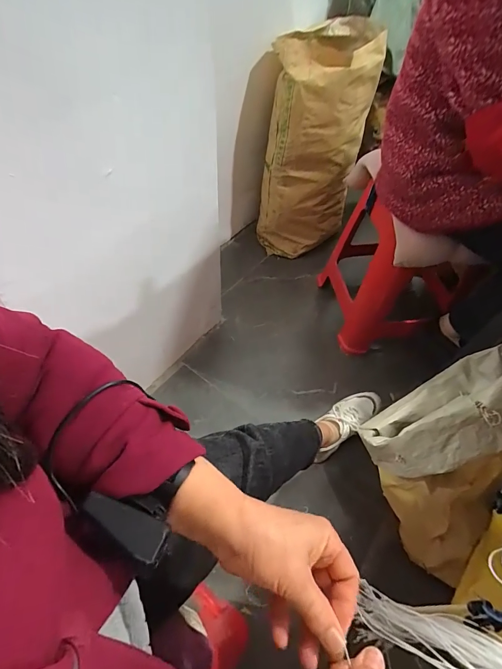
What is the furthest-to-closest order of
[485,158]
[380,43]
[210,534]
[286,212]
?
[286,212], [380,43], [485,158], [210,534]

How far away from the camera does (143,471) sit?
0.272m

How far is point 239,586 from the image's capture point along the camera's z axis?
0.785m

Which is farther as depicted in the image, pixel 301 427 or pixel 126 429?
pixel 301 427

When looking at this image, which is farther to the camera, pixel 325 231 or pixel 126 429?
pixel 325 231

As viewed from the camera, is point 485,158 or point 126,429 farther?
point 485,158

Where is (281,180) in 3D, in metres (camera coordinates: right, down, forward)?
(0.104, -0.532, 1.225)

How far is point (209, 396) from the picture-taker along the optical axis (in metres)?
1.071

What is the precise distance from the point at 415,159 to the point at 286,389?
0.687 meters

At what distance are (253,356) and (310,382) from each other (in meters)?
0.198

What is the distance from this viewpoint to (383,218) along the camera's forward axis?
0.893 meters

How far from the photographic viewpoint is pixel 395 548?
2.541 ft

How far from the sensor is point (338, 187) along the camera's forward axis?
129.4 centimetres

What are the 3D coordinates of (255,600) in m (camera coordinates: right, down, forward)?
(0.011, 0.584, 0.779)

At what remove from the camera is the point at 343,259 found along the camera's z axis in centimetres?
135.1

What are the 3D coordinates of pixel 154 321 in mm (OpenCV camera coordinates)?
(-254, -33, 937)

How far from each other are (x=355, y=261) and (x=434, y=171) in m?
0.623

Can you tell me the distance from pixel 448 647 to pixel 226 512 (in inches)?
7.48

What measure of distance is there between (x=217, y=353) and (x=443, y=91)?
849 mm

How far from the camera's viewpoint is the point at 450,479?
71.3cm

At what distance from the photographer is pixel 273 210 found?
131.3 centimetres

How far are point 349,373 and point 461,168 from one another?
2.096 ft

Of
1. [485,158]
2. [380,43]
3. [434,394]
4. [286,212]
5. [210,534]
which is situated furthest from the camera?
[286,212]
